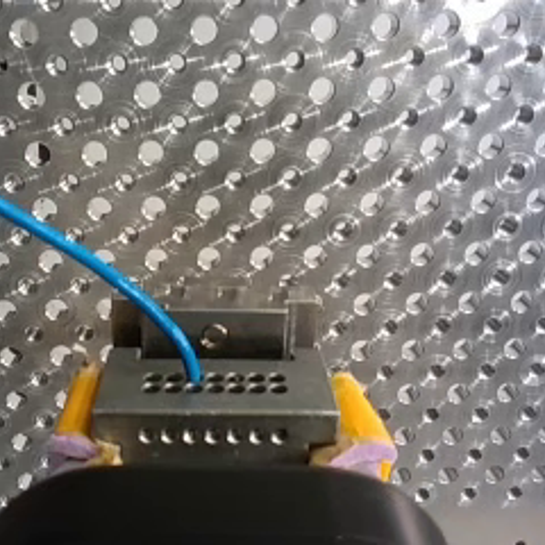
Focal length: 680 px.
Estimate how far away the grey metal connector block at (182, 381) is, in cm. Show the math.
Real size ≈ 4.1 cm
Endpoints: (98, 381), (330, 381)
Size in pixels = 330 − 98 = 232 px
Depth = focal length × real size ÷ size in pixels = 680 × 4.1 ÷ 232 = 12.0 cm
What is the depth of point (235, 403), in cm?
11.5
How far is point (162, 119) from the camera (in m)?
0.24
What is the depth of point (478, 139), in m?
0.24
